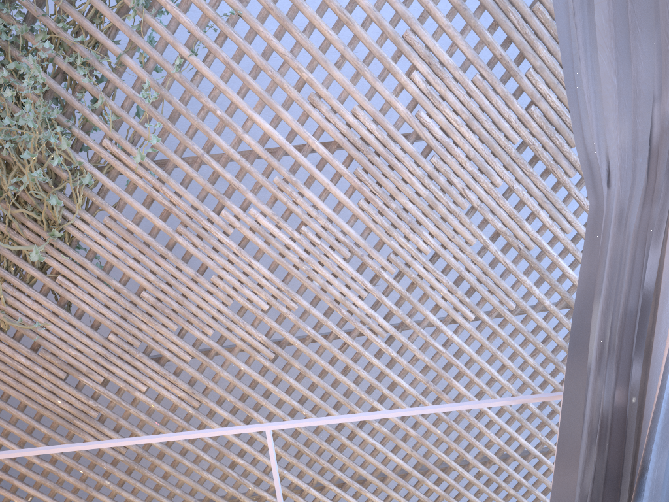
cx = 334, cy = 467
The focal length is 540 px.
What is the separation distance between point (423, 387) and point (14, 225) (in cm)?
261

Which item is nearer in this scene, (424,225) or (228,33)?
(228,33)

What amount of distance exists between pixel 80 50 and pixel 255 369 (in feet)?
6.77

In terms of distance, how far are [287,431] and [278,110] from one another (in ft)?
7.27

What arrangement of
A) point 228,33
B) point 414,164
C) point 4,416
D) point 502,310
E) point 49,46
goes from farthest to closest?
point 4,416
point 502,310
point 414,164
point 228,33
point 49,46

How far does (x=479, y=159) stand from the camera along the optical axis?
7.35ft

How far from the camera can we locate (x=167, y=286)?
2.29m

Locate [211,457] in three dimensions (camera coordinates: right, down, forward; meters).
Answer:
(-0.60, -0.05, 2.63)

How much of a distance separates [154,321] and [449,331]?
4.37 ft

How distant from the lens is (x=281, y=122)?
3.19 meters

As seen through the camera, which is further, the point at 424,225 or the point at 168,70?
the point at 424,225

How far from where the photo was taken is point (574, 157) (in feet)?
7.49

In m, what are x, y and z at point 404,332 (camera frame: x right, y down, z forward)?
(0.48, -0.93, 3.71)

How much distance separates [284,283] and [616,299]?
183 centimetres

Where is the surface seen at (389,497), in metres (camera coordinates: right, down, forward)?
(0.30, 0.16, 2.90)

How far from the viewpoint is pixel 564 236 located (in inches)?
94.8

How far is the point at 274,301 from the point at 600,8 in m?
1.85

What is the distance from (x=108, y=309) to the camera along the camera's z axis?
2304mm

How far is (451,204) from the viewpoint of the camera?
230 cm

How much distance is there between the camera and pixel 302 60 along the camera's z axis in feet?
10.1

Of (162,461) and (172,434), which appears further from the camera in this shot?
(162,461)

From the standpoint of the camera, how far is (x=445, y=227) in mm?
2332

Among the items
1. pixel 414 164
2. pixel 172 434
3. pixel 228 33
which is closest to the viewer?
pixel 172 434
